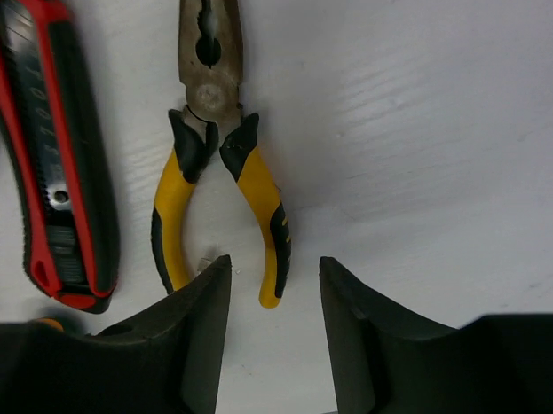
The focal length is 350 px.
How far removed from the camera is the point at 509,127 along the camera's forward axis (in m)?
0.138

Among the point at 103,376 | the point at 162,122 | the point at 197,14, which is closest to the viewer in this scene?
the point at 103,376

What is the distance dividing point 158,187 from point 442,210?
126 mm

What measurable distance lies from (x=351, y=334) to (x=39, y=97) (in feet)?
0.419

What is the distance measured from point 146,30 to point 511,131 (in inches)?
5.67

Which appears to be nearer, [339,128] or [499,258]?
[339,128]

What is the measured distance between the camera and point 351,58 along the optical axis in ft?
0.411

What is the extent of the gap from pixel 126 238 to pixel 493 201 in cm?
17.2

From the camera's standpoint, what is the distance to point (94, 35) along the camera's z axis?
0.402 ft

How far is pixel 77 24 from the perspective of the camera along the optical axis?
0.121 m

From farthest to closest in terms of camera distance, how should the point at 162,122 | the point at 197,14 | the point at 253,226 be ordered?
1. the point at 253,226
2. the point at 162,122
3. the point at 197,14

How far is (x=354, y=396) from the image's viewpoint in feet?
0.262

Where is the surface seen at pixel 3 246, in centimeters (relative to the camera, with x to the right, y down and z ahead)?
(-13.6, 2.0, 17.2)

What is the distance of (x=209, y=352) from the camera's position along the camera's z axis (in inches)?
3.77

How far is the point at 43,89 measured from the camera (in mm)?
120

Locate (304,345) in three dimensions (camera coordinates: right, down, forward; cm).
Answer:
(1.7, 8.4, 20.9)

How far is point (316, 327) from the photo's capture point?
0.201 metres

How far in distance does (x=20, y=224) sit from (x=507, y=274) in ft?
0.798

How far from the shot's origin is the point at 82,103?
12.4 cm

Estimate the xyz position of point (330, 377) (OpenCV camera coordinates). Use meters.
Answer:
(0.036, 0.112, 0.227)

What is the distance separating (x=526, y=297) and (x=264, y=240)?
15.0 centimetres

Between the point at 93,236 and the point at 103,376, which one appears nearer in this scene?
the point at 103,376

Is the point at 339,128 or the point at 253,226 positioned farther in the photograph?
the point at 253,226
